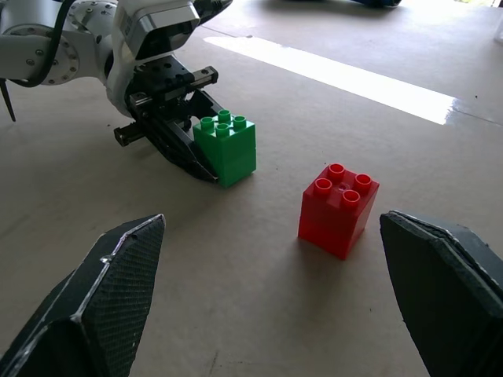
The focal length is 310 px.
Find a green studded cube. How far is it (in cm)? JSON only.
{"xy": [224, 137], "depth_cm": 20.5}
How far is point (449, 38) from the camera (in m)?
0.420
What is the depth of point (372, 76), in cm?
34.3
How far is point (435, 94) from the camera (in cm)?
30.9
